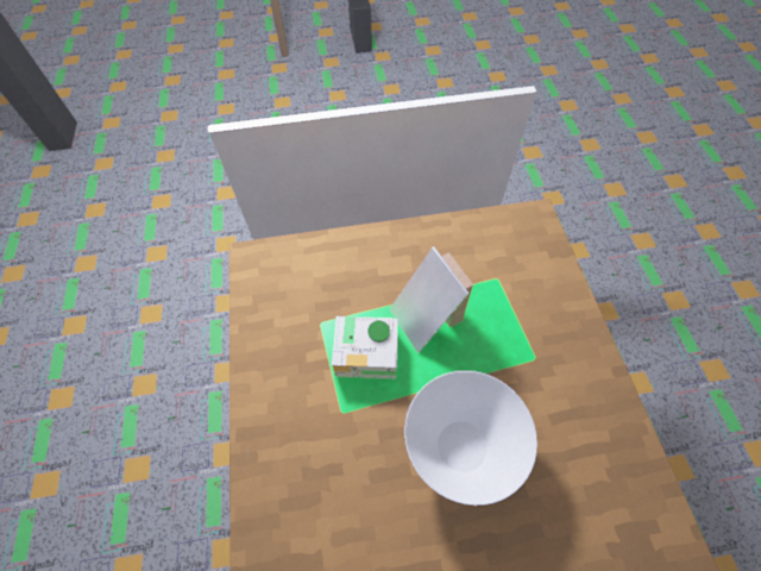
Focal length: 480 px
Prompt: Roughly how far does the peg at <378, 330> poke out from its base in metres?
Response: 0.007

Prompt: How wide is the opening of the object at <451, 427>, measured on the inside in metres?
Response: 0.215

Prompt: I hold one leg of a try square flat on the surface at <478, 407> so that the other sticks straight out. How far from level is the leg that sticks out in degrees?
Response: 36

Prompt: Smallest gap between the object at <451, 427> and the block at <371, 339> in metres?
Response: 0.078

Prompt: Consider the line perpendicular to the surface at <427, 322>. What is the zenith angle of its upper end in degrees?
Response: 60

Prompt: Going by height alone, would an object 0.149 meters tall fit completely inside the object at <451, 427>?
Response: no

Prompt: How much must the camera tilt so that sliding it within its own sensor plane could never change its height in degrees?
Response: 31

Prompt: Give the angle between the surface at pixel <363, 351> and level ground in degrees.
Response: 0

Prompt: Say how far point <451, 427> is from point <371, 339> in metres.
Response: 0.222

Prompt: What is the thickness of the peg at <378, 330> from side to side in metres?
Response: 0.044

